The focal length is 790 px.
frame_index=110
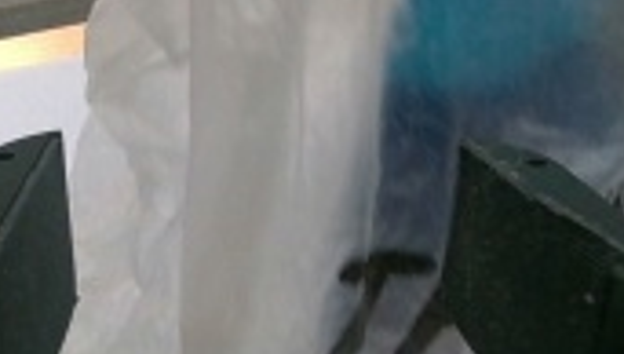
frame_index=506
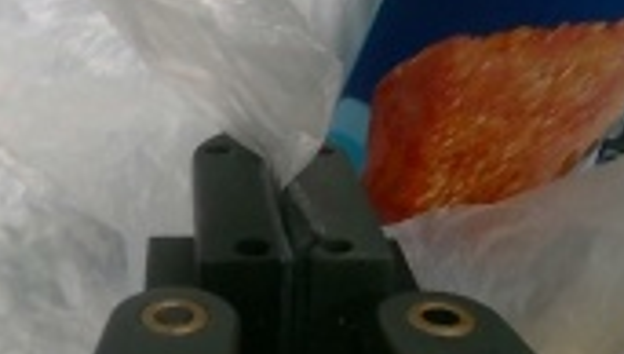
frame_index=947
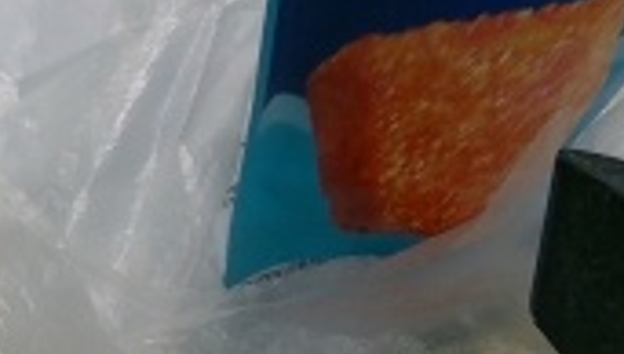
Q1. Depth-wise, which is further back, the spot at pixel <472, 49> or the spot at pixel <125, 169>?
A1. the spot at pixel <125, 169>

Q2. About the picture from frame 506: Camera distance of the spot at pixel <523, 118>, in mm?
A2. 177 millimeters

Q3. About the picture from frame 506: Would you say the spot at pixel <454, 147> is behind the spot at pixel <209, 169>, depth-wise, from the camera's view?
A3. yes

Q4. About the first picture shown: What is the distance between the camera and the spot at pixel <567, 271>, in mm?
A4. 89 millimeters

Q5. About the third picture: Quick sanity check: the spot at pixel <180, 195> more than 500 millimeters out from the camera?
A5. no

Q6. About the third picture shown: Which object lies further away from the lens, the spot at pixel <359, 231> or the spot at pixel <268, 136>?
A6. the spot at pixel <359, 231>

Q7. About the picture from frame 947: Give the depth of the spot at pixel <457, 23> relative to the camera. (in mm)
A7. 168 millimeters

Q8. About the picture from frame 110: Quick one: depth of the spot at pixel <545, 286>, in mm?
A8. 93 millimeters

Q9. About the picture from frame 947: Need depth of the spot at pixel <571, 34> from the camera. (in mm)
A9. 188 millimeters

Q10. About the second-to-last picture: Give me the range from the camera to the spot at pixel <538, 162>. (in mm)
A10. 197 millimeters

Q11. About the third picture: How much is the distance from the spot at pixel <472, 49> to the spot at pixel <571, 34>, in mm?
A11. 27 millimeters

